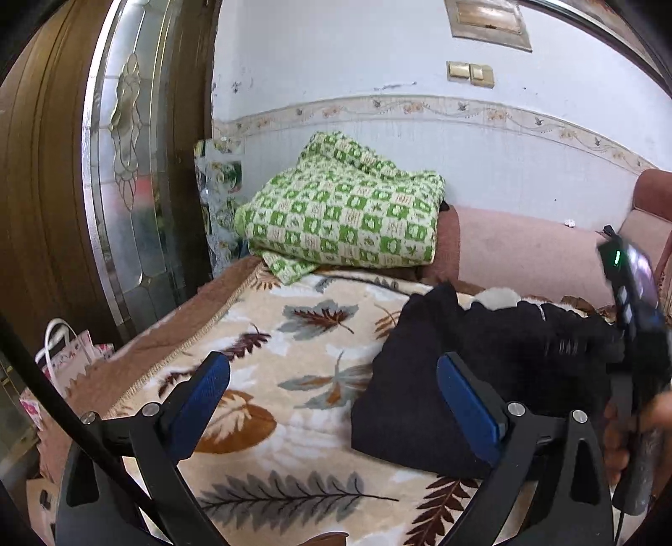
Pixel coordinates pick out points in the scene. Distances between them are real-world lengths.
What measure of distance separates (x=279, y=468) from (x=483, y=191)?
0.918m

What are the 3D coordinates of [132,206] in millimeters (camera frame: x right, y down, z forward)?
(-685, -251, 654)

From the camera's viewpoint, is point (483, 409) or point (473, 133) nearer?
point (483, 409)

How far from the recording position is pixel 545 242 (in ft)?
1.692

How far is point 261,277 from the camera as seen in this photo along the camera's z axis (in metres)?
0.658

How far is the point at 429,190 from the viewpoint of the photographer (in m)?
0.580

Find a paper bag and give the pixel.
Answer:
[67,357]

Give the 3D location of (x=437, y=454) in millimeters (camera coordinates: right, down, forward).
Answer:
(96, 163, 186)

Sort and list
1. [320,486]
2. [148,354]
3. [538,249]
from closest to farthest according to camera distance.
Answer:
[320,486]
[148,354]
[538,249]

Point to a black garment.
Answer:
[483,370]

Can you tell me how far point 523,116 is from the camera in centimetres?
57.6

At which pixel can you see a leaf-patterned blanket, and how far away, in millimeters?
(294, 378), 357 millimeters

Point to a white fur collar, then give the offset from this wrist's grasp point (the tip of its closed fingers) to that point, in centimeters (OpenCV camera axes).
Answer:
[498,295], offset (30.6, -0.5, 28.0)

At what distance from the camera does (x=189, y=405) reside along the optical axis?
0.072 metres

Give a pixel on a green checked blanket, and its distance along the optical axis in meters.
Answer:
[345,218], 0.562 meters

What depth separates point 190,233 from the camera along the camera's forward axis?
35.59 inches

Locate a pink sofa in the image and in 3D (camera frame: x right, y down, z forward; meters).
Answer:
[525,247], at (0.492, -0.083, 0.527)

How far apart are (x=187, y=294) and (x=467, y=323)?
1.011 m

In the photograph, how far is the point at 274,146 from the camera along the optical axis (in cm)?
92.4

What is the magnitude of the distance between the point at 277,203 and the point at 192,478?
608 mm

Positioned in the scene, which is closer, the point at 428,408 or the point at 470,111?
the point at 428,408

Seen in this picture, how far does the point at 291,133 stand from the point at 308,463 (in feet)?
3.345

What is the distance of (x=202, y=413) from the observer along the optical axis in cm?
7.9
